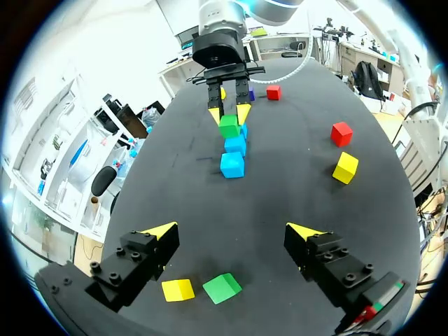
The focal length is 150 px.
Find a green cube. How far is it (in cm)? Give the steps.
Pixel: (229, 127)
Opposite edges: (219, 126), (239, 126)
Apparent size = 239 - 219 = 20 px
Physical size: about 3.4 cm
Distance from the camera = focal length * physical size / apparent size = 150 * 3.4 / 20 = 25.5 cm
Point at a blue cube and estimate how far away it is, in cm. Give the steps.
Pixel: (232, 161)
Opposite edges: (232, 152), (232, 177)
Apparent size = 177 - 152 = 25 px
Physical size: about 3.9 cm
Distance from the camera = focal length * physical size / apparent size = 150 * 3.9 / 25 = 23.4 cm
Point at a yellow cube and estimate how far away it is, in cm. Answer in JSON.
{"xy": [344, 173], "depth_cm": 16.3}
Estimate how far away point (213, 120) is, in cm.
35.8
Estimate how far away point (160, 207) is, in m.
0.25
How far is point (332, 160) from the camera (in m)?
0.20
